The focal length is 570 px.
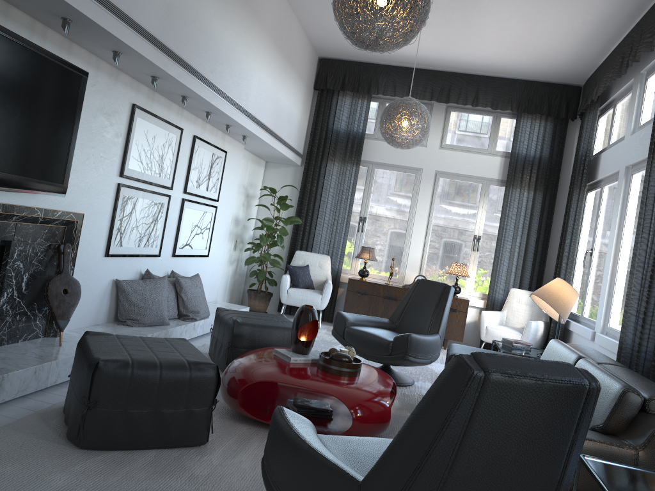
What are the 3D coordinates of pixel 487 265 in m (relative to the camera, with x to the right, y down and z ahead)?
(1.94, 0.52, 6.88)

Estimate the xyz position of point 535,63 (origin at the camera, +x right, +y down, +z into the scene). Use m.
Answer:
(2.29, -1.75, 6.23)

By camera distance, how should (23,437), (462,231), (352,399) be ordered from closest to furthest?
(23,437) < (352,399) < (462,231)

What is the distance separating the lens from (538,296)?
4221 millimetres

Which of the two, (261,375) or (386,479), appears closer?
(386,479)

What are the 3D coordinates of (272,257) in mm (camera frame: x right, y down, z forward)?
(-717, 448, 7343)

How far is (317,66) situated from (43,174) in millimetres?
4830

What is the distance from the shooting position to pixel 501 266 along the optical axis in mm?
6694

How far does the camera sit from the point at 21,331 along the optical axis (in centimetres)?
318

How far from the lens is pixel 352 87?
7117 millimetres

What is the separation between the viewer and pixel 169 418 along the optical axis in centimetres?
244

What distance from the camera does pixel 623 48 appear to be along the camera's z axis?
5122 millimetres

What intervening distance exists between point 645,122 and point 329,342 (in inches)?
136

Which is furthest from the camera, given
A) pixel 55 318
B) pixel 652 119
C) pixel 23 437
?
pixel 652 119

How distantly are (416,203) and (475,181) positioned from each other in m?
0.76

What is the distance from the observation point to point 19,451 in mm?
2191

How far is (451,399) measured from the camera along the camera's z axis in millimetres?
1242

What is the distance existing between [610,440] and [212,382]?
1649 millimetres

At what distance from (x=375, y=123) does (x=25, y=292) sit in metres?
4.94

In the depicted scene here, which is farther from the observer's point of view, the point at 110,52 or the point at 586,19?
the point at 586,19

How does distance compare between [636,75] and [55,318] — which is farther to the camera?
[636,75]

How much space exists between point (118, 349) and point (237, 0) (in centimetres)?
305

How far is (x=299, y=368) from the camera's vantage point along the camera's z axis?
305 centimetres
